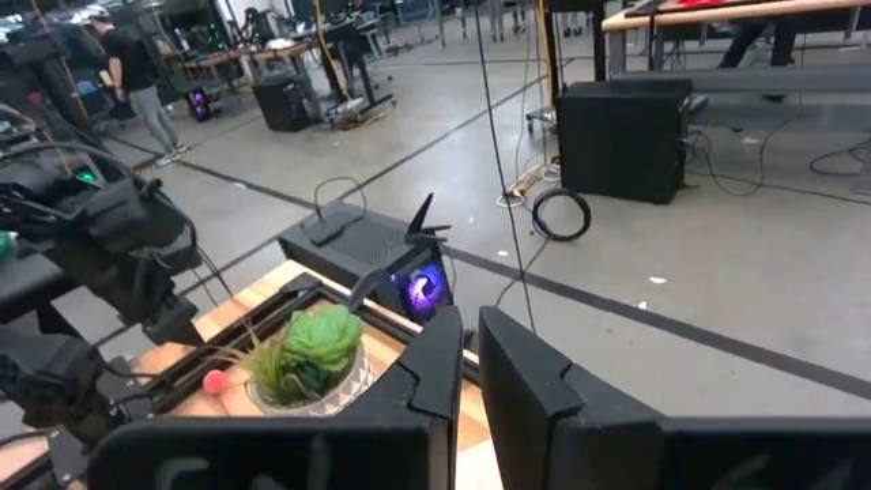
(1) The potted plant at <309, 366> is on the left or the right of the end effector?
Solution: left
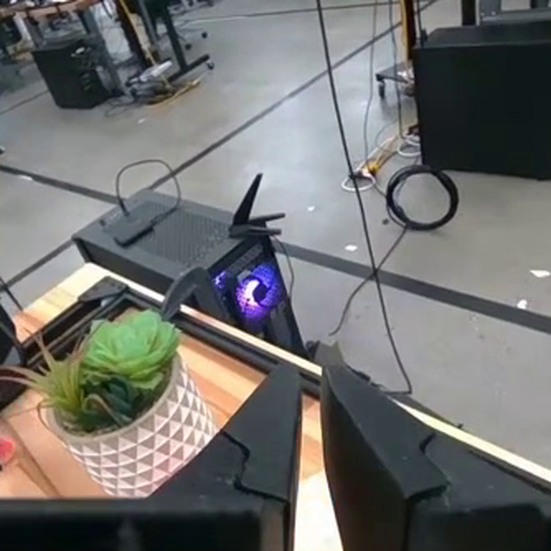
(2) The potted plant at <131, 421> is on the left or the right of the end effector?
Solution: left
